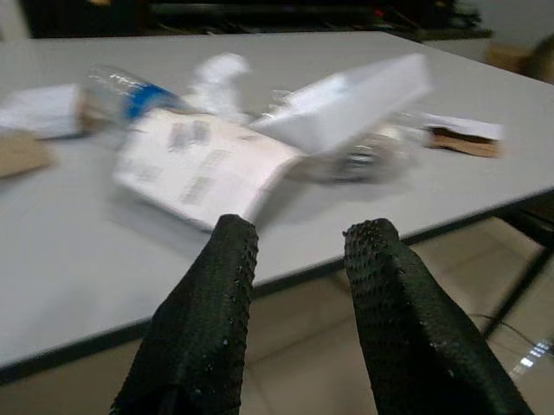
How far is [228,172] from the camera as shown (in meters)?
0.24

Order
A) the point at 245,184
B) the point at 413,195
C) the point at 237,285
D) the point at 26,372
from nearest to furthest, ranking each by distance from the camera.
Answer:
the point at 237,285, the point at 26,372, the point at 245,184, the point at 413,195

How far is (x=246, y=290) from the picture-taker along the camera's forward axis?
0.256 feet

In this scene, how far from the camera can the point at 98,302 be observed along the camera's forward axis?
0.19m

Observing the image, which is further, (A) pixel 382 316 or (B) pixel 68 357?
(B) pixel 68 357

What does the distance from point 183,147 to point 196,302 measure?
207mm

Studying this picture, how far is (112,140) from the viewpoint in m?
0.35

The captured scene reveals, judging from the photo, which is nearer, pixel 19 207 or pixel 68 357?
pixel 68 357

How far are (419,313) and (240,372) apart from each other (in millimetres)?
38

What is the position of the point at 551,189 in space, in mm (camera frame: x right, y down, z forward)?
(257, -14, 325)

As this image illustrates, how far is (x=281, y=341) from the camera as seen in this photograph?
90.7 cm

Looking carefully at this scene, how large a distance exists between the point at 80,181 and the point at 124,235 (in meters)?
0.09

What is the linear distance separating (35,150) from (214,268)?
1.069 ft

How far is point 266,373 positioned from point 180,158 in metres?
0.74

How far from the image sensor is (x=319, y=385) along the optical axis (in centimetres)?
82.7

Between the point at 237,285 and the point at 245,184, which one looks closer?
the point at 237,285

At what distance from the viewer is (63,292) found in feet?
0.65

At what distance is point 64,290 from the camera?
0.650 ft

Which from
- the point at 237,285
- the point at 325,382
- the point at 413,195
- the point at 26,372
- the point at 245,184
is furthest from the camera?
the point at 325,382

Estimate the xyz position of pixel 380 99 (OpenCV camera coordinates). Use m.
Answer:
(0.082, -0.082, 0.274)

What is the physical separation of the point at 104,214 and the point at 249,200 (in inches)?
4.41

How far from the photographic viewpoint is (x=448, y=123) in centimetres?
38.7

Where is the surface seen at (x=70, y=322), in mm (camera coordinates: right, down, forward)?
(-106, 61, 183)
